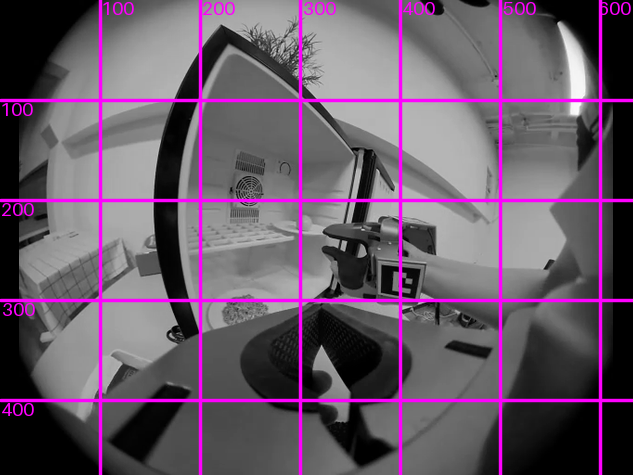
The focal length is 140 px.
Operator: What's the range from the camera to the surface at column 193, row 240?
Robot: 0.171 metres
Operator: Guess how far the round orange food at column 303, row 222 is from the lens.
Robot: 0.341 metres
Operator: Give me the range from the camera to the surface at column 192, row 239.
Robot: 0.173 metres
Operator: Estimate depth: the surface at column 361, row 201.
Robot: 0.394 metres
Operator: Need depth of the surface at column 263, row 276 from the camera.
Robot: 0.415 metres
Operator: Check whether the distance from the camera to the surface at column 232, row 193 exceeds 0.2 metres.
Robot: yes
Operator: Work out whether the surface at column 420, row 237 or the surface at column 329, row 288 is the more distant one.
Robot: the surface at column 329, row 288
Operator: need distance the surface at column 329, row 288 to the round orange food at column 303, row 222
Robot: 0.260 metres
